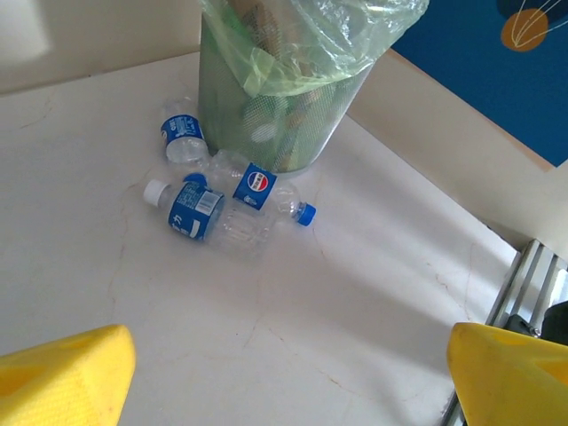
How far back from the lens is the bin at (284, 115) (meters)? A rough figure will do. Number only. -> 0.44
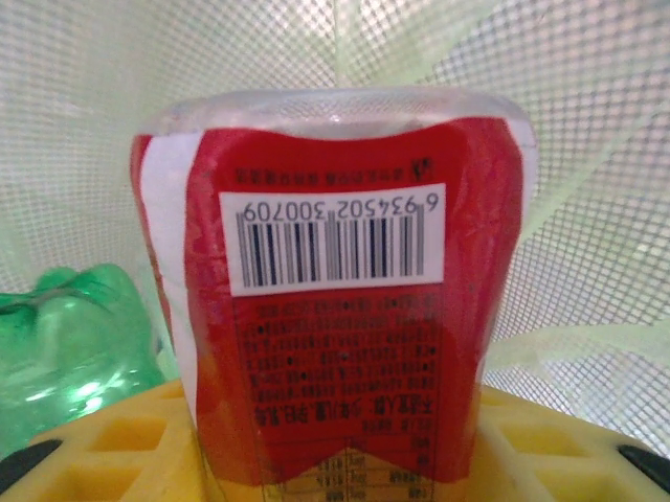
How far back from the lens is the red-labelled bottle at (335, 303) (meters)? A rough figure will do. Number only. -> 0.06
